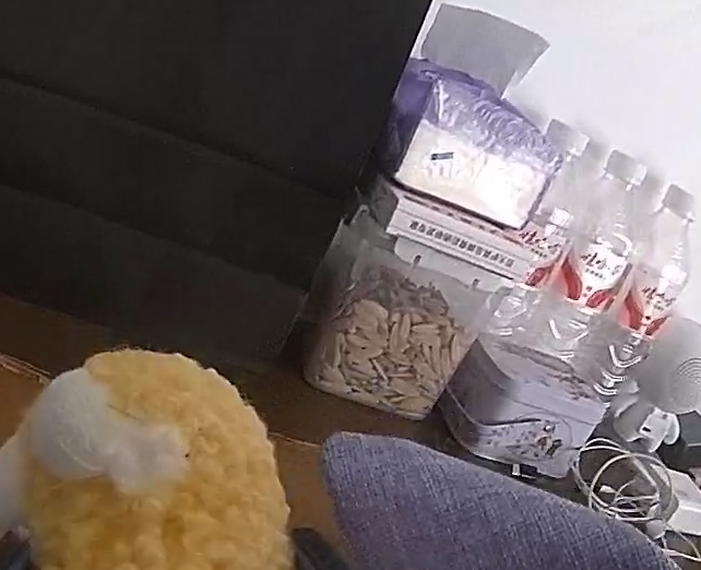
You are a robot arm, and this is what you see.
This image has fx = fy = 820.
In this picture, how far from the camera is the fluffy yellow plush toy at column 162, row 557?
1: 25.1 cm 2: 117.4 cm 3: 11.6 cm 4: 54.3 cm
3
Can you tell me which is farther away, point column 418, row 176 or point column 617, row 254?
1: point column 418, row 176 2: point column 617, row 254
2
How far does the camera sit from point column 483, row 49?
1: 106.7 cm 2: 24.5 cm 3: 11.7 cm 4: 51.1 cm
4
33 cm — is point column 246, row 139 closer than that to the camera?
1: Yes 2: No
2
Estimate depth: point column 455, row 59.
1: 78.0 cm 2: 36.7 cm 3: 113.7 cm 4: 53.5 cm
4
Is point column 393, row 324 out past 70 cm from the camera?
1: Yes 2: No
2
